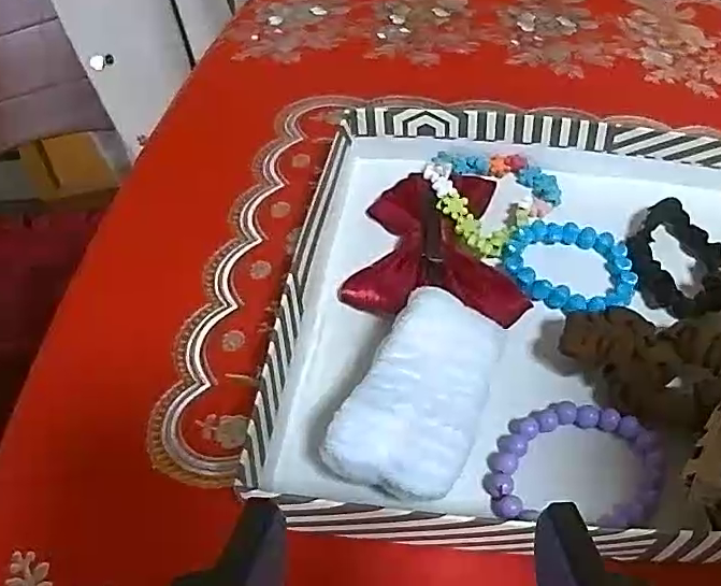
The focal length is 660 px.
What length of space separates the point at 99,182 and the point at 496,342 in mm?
1248

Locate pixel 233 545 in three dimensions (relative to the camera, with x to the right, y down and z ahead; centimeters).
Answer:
(-2.1, 4.0, 9.9)

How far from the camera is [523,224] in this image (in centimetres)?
32.1

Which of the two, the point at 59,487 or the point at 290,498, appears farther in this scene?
the point at 59,487

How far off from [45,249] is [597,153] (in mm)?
754

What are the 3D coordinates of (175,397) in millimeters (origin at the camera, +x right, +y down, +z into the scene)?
(-83, 45, 285)

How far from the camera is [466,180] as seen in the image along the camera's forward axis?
34.1 centimetres

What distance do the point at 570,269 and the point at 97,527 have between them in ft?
0.805

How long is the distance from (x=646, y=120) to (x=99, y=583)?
40.5 cm

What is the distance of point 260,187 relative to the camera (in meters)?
0.373

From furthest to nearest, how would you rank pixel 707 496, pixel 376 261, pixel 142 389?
pixel 376 261 → pixel 142 389 → pixel 707 496

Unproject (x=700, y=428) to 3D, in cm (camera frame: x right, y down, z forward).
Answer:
(13.4, 5.1, 23.3)

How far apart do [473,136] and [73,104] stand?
0.687 metres

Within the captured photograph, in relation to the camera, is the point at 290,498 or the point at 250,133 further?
the point at 250,133

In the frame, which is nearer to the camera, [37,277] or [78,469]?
[78,469]

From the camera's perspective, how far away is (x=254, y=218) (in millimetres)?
356

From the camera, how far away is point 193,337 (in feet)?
1.005

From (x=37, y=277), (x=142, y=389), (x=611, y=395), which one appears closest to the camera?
(x=611, y=395)

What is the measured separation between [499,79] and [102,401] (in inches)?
12.81

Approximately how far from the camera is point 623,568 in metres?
0.214

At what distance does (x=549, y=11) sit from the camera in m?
0.506

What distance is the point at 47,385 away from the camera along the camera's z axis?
0.972 feet

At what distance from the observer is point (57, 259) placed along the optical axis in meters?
0.829
